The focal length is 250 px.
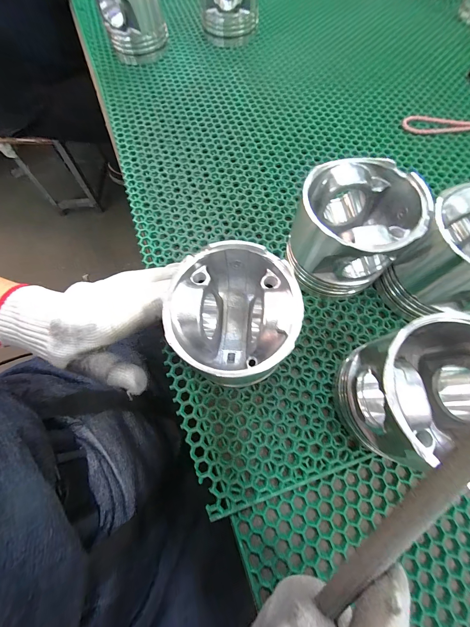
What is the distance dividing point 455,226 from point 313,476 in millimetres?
247

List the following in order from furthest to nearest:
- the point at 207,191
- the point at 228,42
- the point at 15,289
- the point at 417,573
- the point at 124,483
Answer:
the point at 228,42
the point at 207,191
the point at 124,483
the point at 15,289
the point at 417,573

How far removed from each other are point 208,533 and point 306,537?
207 mm

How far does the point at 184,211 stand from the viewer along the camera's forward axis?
30.0cm

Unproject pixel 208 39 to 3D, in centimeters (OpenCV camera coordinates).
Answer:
(-4.4, -46.3, 41.6)

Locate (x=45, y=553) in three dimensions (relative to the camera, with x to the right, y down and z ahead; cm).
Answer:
(-11.8, 15.0, 15.4)

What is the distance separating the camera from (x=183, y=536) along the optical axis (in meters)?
0.324

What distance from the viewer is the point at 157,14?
36.8cm

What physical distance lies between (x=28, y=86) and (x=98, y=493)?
3.280ft

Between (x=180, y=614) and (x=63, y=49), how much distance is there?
1164 mm

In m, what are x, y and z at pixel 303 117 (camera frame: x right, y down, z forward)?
(0.098, -0.281, 0.352)

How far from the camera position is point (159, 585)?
0.963ft

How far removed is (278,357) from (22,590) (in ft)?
0.632

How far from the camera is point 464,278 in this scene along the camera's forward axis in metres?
0.186

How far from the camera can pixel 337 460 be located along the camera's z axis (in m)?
0.202

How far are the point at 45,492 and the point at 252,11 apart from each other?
664 mm

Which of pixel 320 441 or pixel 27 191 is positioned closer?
pixel 320 441

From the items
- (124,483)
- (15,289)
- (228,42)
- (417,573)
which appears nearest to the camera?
(417,573)

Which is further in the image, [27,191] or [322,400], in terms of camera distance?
[27,191]

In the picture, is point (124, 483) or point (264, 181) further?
point (264, 181)

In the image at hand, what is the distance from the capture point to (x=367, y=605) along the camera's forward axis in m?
0.107

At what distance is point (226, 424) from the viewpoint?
0.215 m

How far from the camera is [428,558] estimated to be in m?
0.184
